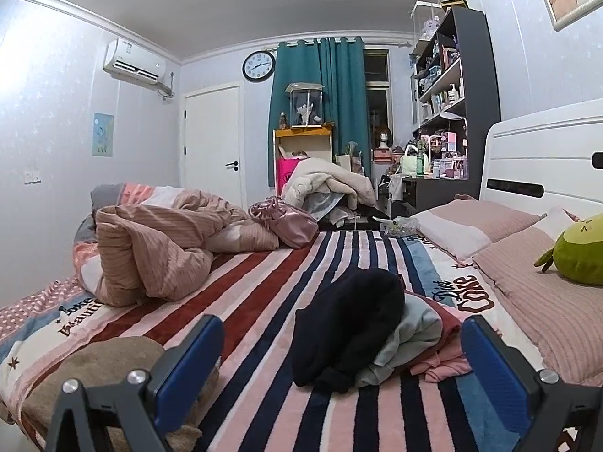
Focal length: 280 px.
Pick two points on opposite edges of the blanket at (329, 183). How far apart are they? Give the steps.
Actual size ≈ 64.1 cm
Edge pixels: (286, 182), (371, 184)
Size in pixels = √((371 − 286)² + (184 − 182)²) = 85 px
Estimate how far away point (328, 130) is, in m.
2.824
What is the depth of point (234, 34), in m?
2.481
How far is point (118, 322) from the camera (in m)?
0.497
